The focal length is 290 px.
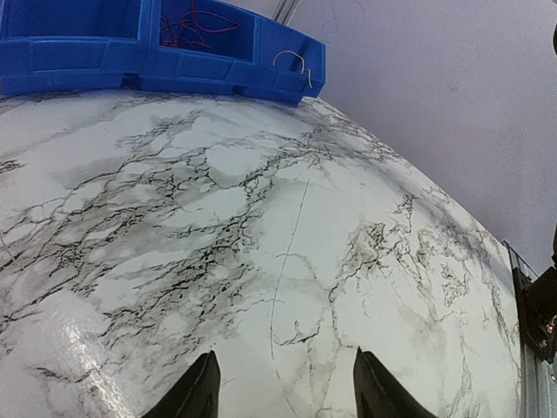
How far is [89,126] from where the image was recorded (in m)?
0.194

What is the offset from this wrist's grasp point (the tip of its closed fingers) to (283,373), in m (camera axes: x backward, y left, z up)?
(-0.031, 0.001, -0.021)

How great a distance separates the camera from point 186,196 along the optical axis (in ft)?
0.617

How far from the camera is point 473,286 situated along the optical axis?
27.3cm

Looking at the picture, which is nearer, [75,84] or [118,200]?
[118,200]

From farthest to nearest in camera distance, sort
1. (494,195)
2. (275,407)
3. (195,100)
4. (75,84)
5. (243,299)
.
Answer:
(494,195) → (195,100) → (75,84) → (243,299) → (275,407)

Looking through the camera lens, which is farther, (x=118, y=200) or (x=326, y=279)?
(x=326, y=279)

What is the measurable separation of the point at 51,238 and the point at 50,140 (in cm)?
9.7

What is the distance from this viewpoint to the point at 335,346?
0.148 metres

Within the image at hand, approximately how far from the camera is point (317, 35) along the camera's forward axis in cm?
60.8

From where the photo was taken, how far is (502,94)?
1.378ft

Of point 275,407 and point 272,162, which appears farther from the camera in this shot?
point 272,162

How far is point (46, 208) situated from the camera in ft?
0.417

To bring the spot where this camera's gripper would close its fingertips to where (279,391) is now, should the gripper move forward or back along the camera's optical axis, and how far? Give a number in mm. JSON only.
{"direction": "forward", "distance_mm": 24}

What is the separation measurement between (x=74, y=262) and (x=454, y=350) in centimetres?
25.4

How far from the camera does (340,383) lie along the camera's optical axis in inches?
5.16

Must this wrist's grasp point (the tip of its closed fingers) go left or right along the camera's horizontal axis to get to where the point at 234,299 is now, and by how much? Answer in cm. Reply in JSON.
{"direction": "left", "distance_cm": 2.6}

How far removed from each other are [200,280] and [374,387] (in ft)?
0.337

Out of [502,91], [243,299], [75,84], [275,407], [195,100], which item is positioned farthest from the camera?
[502,91]

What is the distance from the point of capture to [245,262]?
0.551 ft

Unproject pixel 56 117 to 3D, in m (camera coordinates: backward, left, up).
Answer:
(-0.184, 0.190, 0.081)

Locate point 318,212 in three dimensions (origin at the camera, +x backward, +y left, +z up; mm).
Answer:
(-242, -29, 2)

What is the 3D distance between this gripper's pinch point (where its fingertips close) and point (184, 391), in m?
0.039

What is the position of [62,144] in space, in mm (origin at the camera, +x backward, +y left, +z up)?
(-167, 161, 51)

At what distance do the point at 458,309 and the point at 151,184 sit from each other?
27.1cm

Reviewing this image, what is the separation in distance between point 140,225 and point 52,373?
0.093 m

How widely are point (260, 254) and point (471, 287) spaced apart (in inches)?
9.40
